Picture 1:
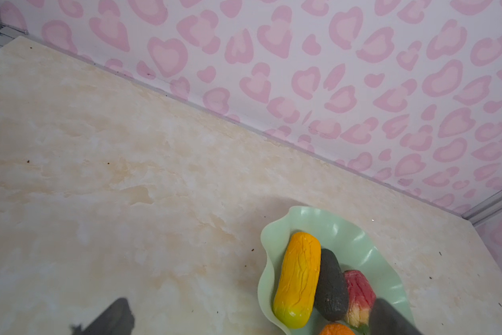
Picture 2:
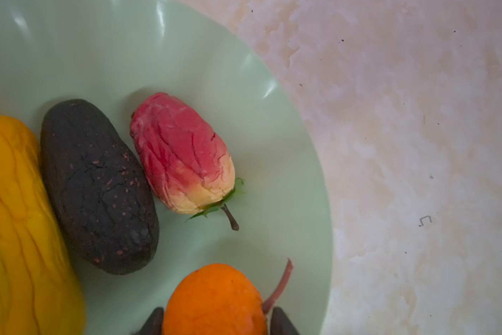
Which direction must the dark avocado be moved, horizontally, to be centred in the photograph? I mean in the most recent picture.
right
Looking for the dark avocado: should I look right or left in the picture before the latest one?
right
